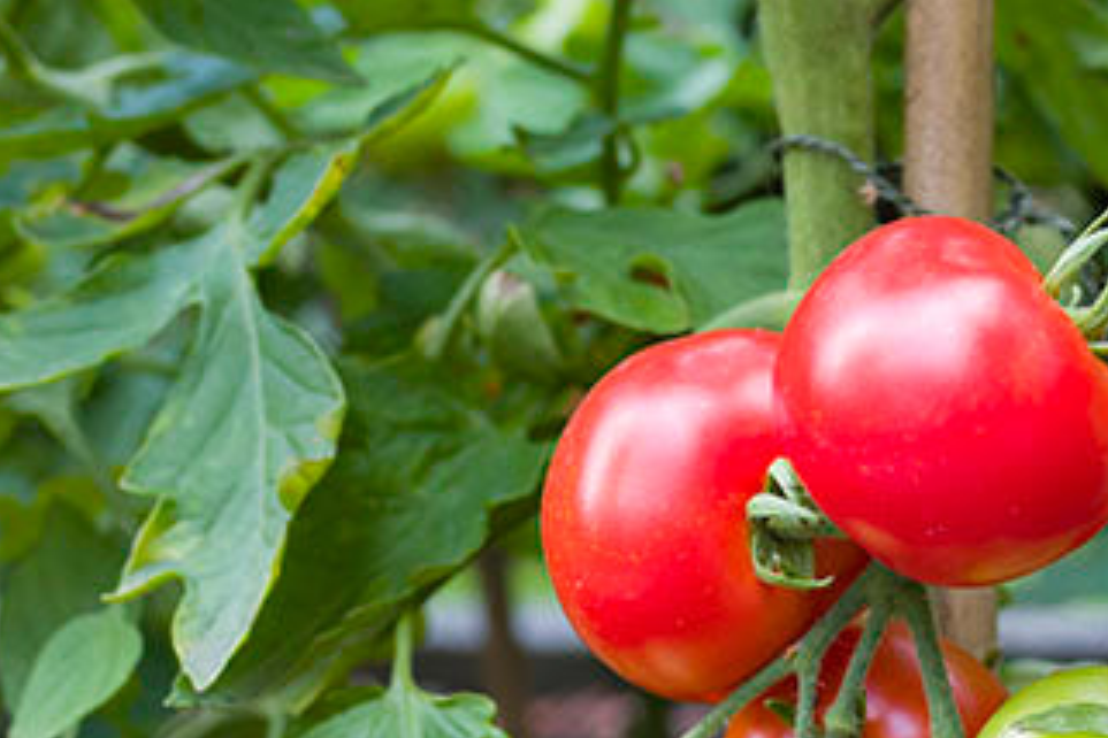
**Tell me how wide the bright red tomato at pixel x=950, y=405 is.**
6.4 cm or so.

